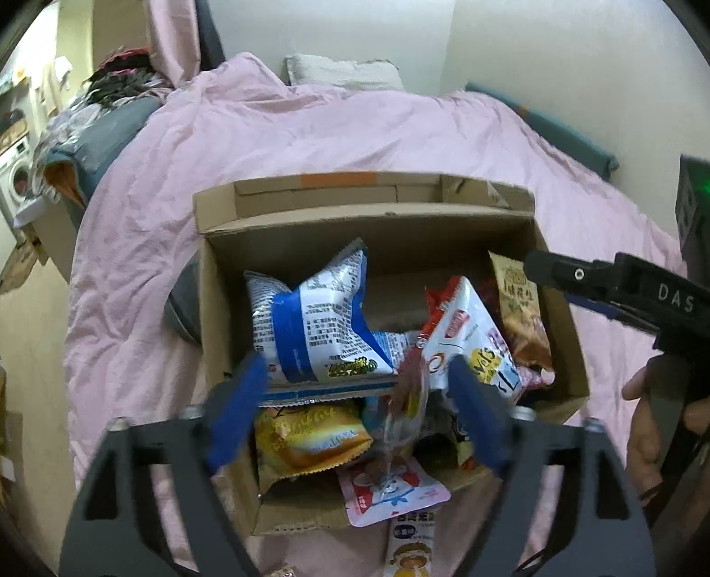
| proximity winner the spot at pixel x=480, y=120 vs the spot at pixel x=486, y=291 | the spot at pixel x=486, y=291 |
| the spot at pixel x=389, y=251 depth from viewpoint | 23.0 cm |
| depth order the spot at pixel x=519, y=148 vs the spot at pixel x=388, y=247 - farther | the spot at pixel x=519, y=148 |
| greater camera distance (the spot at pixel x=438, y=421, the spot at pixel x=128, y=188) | the spot at pixel x=128, y=188 |
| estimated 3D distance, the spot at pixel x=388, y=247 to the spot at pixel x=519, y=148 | 85.7 cm |
